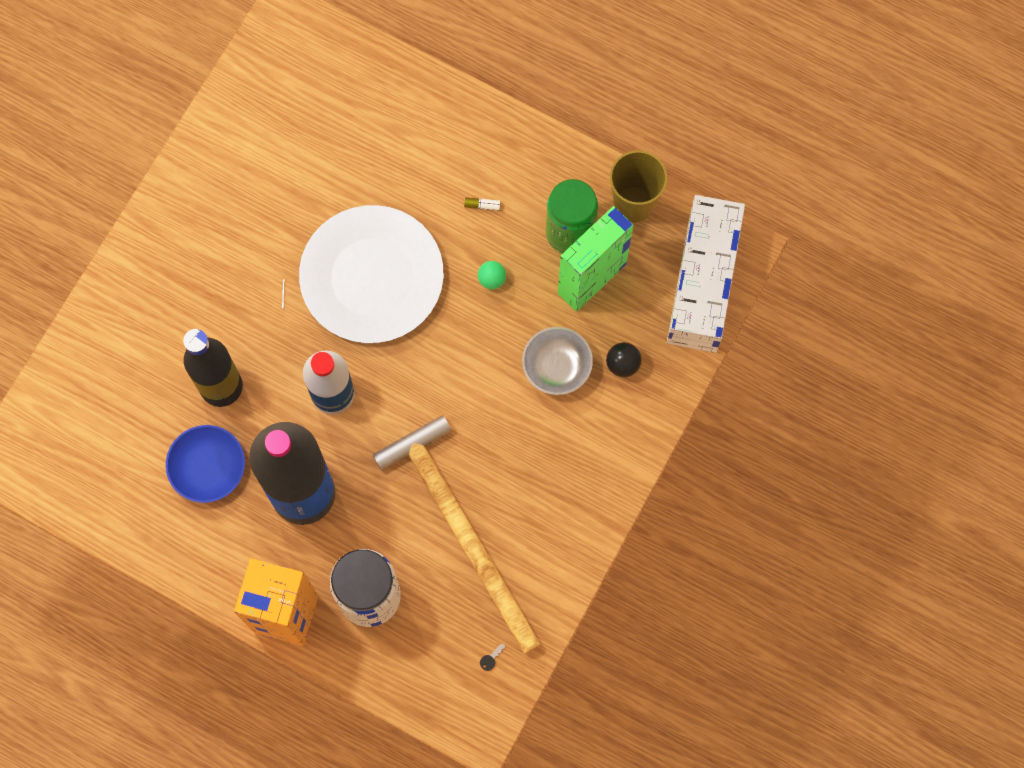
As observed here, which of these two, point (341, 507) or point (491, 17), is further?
point (491, 17)

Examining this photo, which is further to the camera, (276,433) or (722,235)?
(722,235)

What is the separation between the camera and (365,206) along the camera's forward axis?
279.0 centimetres

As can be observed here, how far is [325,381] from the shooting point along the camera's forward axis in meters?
2.609

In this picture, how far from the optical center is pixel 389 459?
269.5 cm

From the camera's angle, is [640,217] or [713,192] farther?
[713,192]

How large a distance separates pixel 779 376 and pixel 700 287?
786 mm

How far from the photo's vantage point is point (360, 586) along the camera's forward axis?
2532 mm

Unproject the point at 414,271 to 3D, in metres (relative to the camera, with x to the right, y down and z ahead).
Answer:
(-0.136, -0.157, 2.782)

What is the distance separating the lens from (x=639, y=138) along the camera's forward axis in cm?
356.2

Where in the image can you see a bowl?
(205, 463)

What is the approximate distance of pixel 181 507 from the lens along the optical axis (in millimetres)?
2703

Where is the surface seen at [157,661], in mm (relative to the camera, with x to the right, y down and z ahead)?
(-593, 464, 3326)

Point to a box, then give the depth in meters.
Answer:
(706, 274), 2.708 meters

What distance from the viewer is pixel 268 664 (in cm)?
332.5

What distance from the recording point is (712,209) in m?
2.731

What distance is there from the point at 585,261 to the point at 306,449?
1.485 feet

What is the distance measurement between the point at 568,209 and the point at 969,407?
108.3 centimetres

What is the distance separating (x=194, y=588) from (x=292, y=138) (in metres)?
0.656
